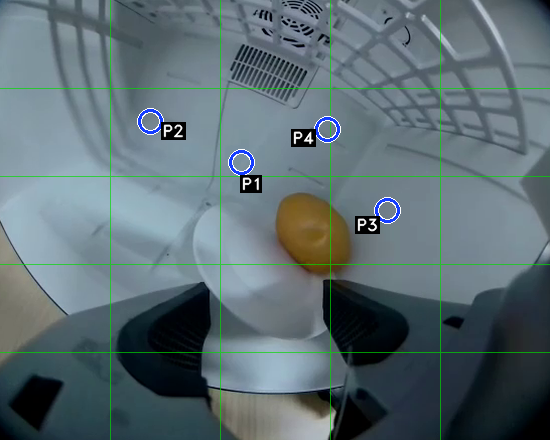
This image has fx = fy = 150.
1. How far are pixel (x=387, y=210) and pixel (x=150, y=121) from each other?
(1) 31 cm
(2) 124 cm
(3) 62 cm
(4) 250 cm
(1) 31 cm
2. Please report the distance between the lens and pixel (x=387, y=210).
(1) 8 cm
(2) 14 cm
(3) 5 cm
(2) 14 cm
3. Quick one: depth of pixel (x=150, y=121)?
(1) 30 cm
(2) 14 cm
(2) 14 cm
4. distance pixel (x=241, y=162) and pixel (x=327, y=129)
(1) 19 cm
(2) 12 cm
(2) 12 cm
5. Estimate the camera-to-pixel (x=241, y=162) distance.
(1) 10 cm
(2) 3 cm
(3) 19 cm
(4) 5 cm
(3) 19 cm
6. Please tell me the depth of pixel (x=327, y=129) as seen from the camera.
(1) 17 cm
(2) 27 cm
(1) 17 cm
